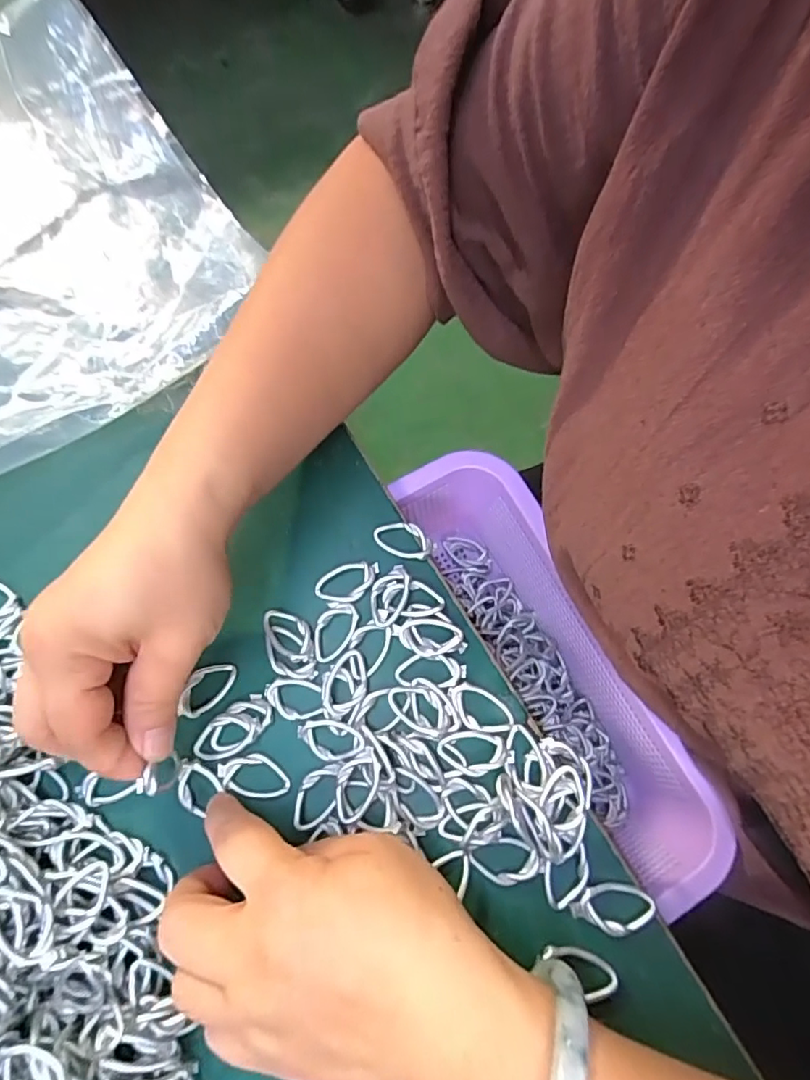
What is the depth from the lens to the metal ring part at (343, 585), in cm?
28.7
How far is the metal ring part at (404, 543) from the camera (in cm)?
29.3
